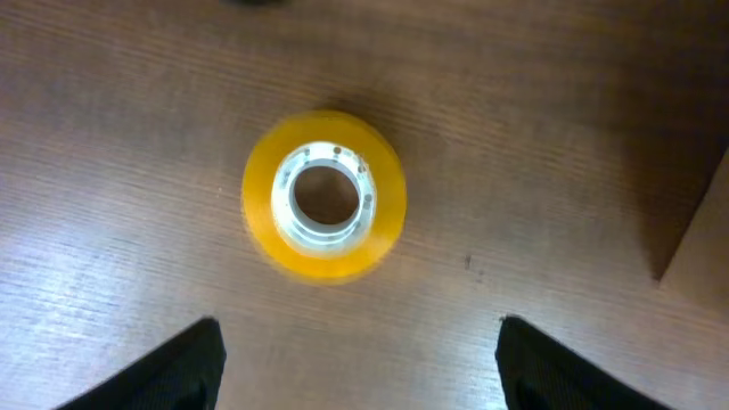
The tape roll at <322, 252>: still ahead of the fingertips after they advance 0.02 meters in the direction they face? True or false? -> true
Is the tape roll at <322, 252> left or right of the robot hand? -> left
